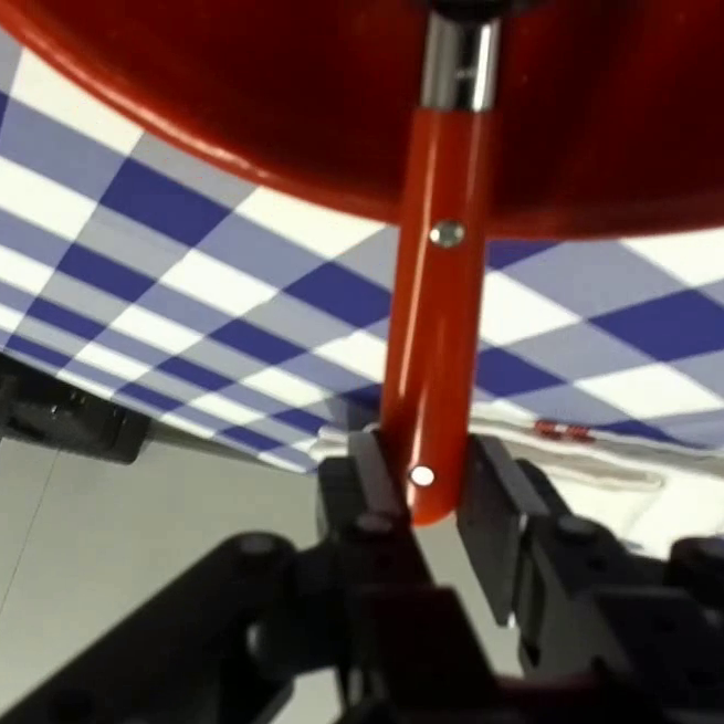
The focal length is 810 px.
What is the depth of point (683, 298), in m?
0.25
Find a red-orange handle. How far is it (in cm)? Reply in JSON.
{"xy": [438, 298], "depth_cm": 14.8}
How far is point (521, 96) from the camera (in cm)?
16.0
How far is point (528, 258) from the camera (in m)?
0.25
